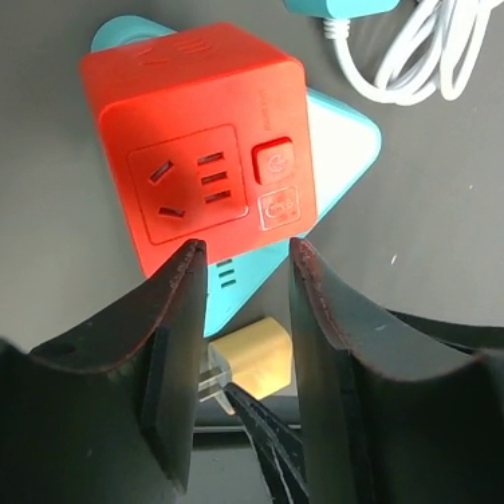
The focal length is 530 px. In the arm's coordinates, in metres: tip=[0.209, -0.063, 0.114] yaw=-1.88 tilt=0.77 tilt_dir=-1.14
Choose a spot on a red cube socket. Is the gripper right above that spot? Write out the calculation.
Red cube socket: at (199, 109)
Where the gripper would land: (220, 232)
Offset right in the image ≈ -0.006 m
Offset up in the image ≈ 0.039 m
Image right, in the arm's axes = (cos(yaw), sin(yaw)) = (cos(-1.88), sin(-1.88)) = (-0.304, -0.953)
Image up, in the arm's axes = (-sin(yaw), cos(yaw)) = (0.953, -0.304)
Move = offset right * image right + offset up * image up = -0.006 * (-0.304, -0.953) + 0.039 * (0.953, -0.304) = (0.039, -0.006) m
New position = tip + move = (0.209, -0.063) + (0.039, -0.006) = (0.248, -0.069) m
Distance to move = sqrt(0.039^2 + (-0.006)^2) = 0.039 m
Lined up (within 0.02 m)? 0.039 >= 0.02, so no
